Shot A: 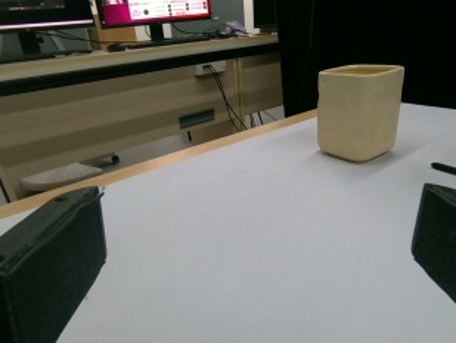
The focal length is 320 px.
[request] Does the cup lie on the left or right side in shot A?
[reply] right
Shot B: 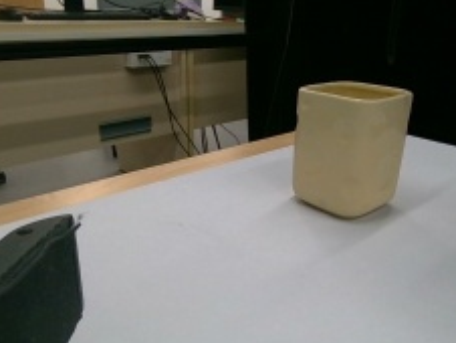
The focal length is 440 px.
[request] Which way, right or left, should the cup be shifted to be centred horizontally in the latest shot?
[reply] left
